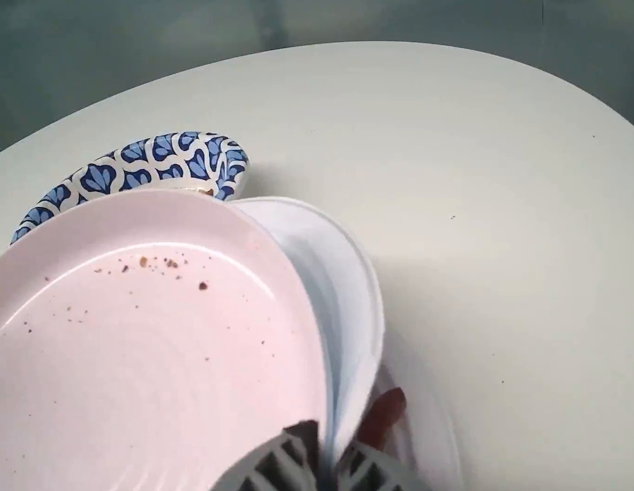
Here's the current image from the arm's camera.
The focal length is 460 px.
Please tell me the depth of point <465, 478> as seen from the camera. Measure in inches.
6.2 inches from the camera.
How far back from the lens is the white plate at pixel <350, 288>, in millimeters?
It's about 140 millimeters away.
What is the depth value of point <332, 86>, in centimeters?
Maybe 51.8 centimeters.
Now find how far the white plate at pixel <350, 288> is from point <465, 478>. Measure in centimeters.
Estimated: 9.1 centimeters.
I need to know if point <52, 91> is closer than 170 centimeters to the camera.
yes
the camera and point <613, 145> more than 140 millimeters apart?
yes
